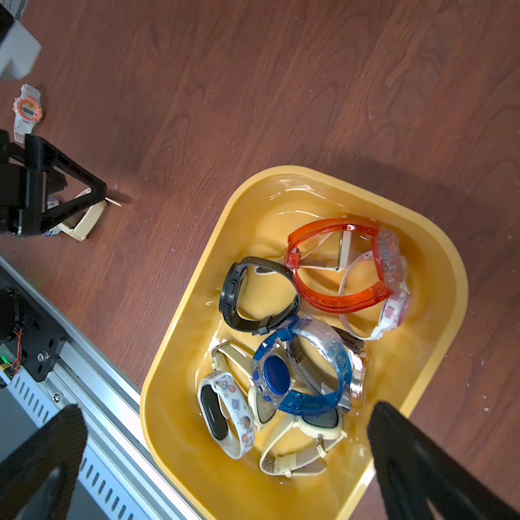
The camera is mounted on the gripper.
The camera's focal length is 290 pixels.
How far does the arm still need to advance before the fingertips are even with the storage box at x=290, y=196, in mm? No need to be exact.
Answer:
The storage box at x=290, y=196: 183mm.
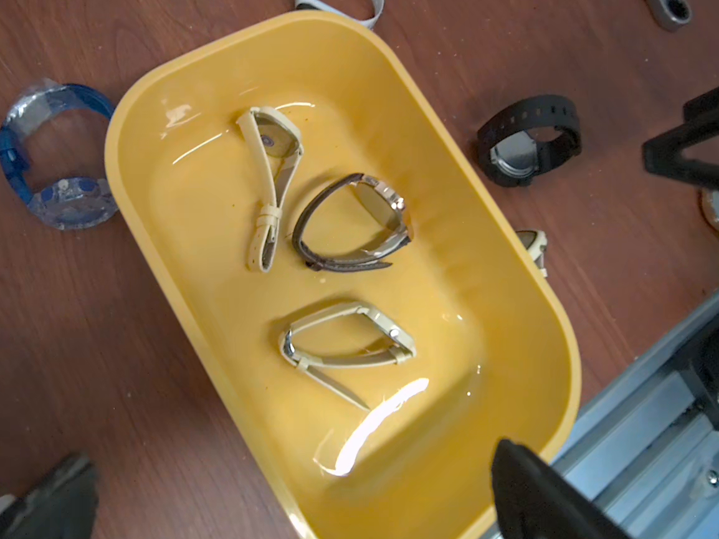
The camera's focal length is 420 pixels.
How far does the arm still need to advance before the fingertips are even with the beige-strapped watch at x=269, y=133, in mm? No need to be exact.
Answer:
The beige-strapped watch at x=269, y=133: 191mm.
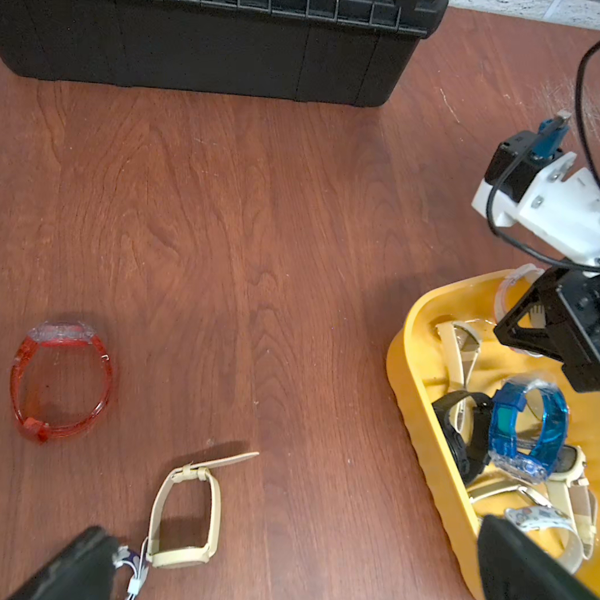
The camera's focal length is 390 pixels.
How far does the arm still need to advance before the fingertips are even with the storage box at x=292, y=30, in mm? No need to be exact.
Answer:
The storage box at x=292, y=30: 354mm.
